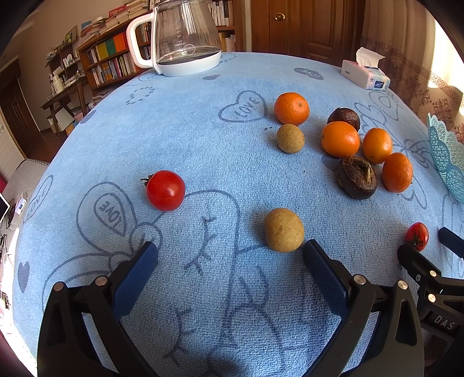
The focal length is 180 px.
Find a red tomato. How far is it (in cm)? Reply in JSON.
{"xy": [165, 190], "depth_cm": 11.4}
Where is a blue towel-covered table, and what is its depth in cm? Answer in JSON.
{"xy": [220, 145], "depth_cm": 16.6}
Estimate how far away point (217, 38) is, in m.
0.293
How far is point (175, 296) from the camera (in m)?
0.090
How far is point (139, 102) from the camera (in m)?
0.231
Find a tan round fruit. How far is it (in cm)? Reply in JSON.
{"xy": [283, 229], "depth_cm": 9.7}
